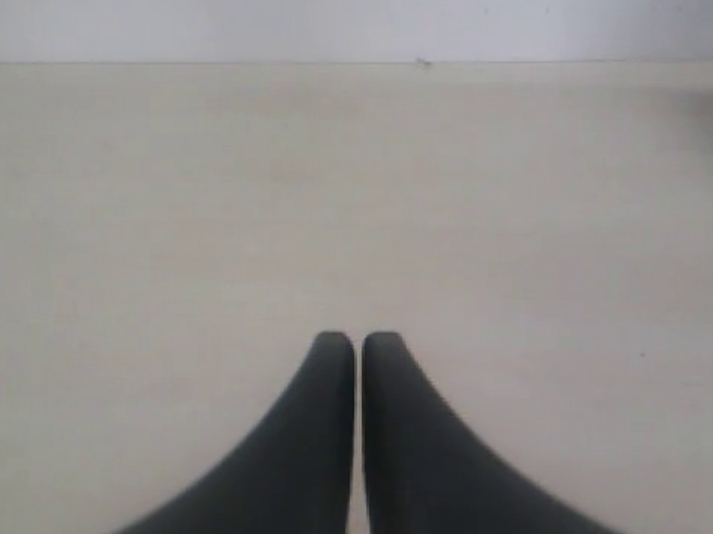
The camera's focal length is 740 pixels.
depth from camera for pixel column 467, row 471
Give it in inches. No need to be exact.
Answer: Roughly 3 in.
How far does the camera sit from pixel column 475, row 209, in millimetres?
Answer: It's about 478 mm away.
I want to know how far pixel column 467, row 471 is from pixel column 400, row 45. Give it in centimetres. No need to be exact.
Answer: Looks like 64 cm.
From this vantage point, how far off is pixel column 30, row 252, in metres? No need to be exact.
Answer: The camera is 0.46 m from pixel column 30, row 252.
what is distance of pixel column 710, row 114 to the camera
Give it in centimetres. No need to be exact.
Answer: About 57 cm from the camera.
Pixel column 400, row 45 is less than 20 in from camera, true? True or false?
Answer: false
